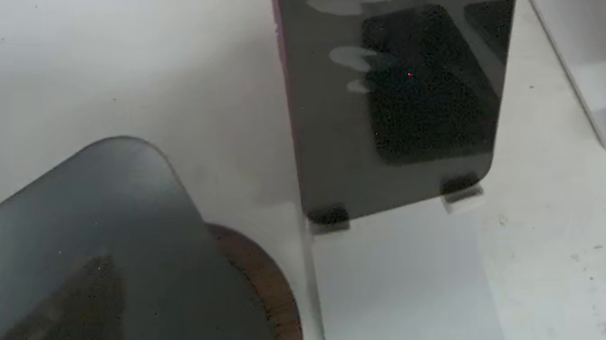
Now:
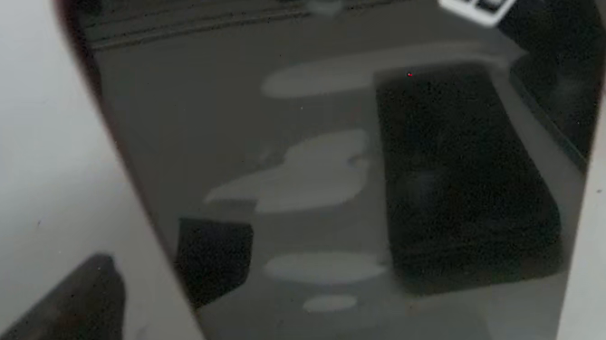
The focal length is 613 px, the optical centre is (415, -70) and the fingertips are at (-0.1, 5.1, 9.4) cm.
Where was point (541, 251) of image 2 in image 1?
[475, 98]
